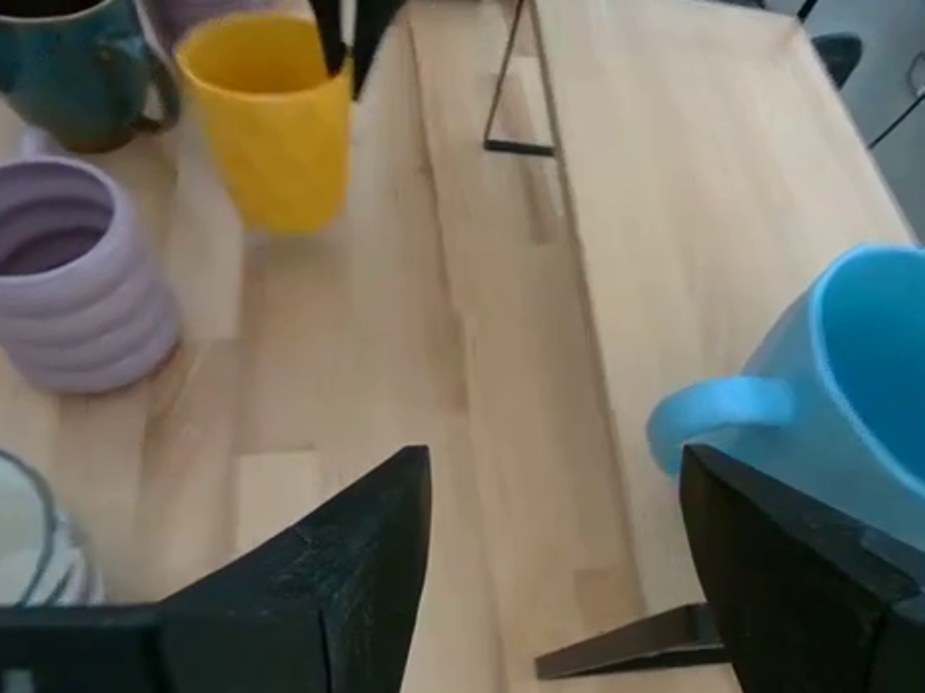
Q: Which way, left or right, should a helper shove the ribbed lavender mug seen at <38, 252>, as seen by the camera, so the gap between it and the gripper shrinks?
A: right
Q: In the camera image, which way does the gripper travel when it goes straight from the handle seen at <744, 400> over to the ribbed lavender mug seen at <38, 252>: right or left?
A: left
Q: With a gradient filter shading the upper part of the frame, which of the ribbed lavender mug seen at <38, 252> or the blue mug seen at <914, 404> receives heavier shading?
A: the ribbed lavender mug
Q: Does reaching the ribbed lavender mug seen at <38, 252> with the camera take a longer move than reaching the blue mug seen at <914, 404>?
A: yes
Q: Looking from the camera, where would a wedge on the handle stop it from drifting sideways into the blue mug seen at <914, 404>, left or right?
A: right
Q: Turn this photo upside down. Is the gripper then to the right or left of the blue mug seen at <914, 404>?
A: right
